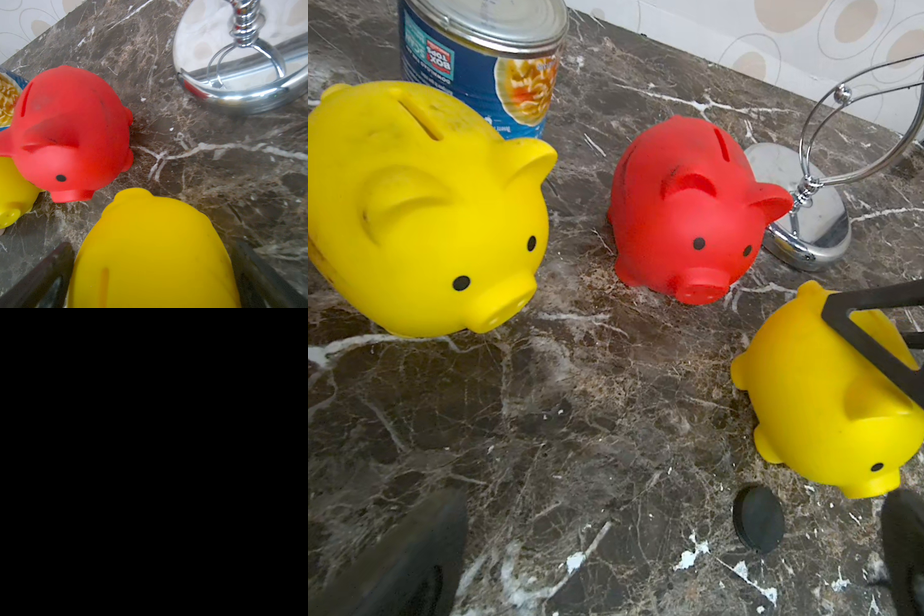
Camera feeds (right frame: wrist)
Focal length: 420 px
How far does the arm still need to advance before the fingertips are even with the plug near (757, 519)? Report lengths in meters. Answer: about 0.104 meters
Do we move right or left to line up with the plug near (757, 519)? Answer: right
